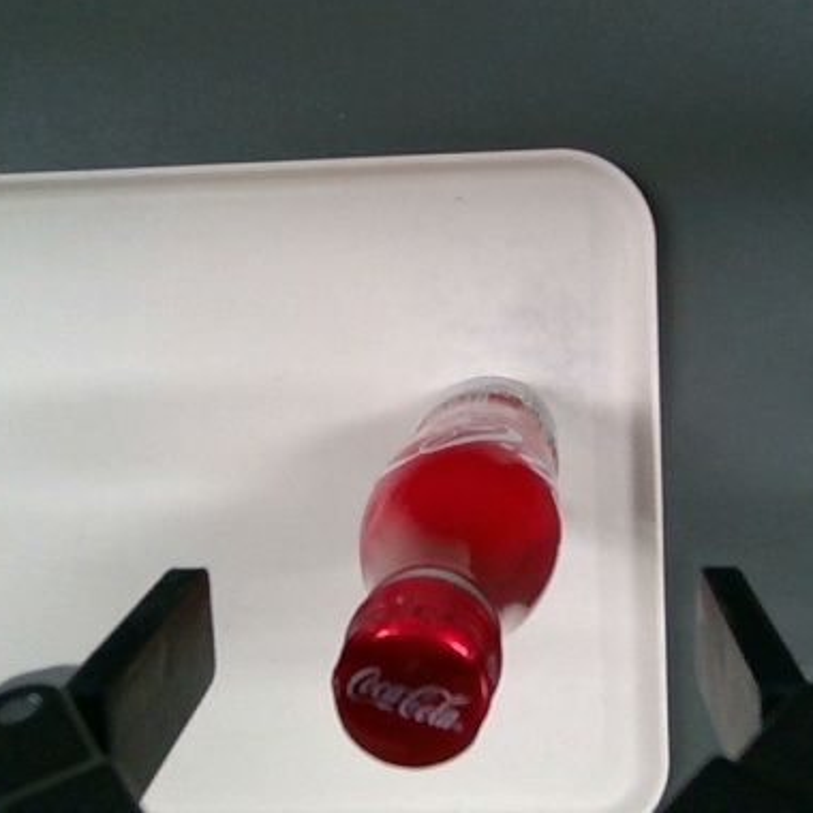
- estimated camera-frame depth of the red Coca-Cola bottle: 176 millimeters
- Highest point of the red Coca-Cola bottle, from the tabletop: 184 millimeters
